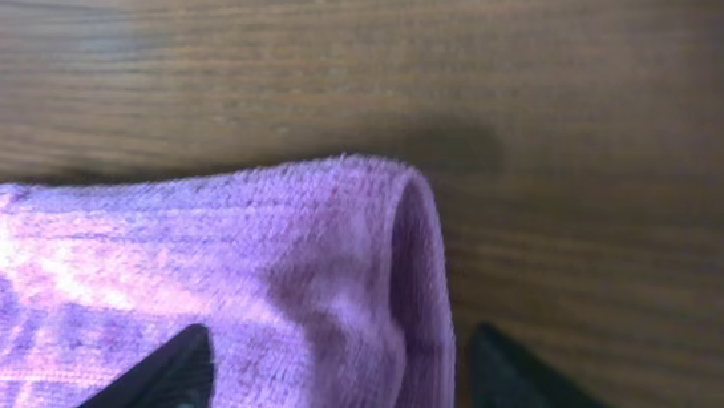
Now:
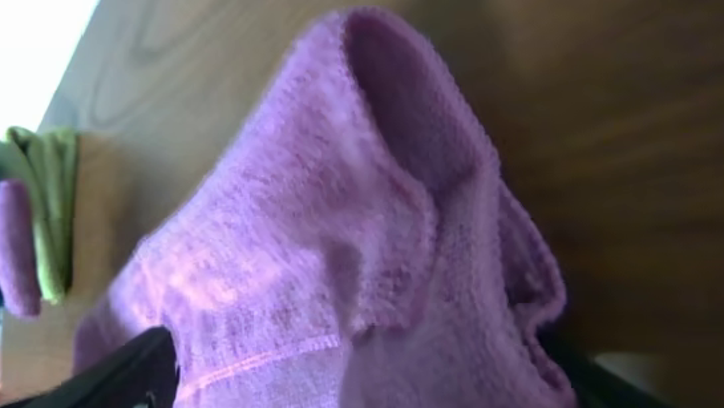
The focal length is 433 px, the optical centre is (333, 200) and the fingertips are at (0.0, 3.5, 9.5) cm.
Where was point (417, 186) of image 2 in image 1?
[397, 333]
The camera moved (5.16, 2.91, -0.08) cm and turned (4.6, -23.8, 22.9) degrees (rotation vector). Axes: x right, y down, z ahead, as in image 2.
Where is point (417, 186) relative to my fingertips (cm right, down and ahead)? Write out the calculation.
In image 1: (397, 333)
Lens distortion: small
Corrected for the turn = (397, 333) rotated by (-4.6, 23.8, -22.9) degrees = (677, 317)
Parallax in x = 677 − 417 = 260 px
Pixels from centre = 677 − 333 = 344 px
Depth = (focal length × move right − pixels from centre × move ahead) ÷ parallax = (433 × 5.16 − 344 × (-0.08)) ÷ 260 = (2234.28 − (-27.52)) ÷ 260 = 2261.8 ÷ 260 = 8.7 cm
Right of the camera = (x − centre x) × depth ÷ focal length = (417 − 333) × 8.7 ÷ 433 = 1.7 cm
Down from the camera = (y − centre y) × depth ÷ focal length = (186 − 200) × 8.7 ÷ 433 = -0.3 cm
Offset = (right, down, depth) − fingertips = (1.7, -0.3, 8.7) − (0.0, 3.5, 9.5) = (1.7, -3.8, -0.8) cm
Between the fingers? no
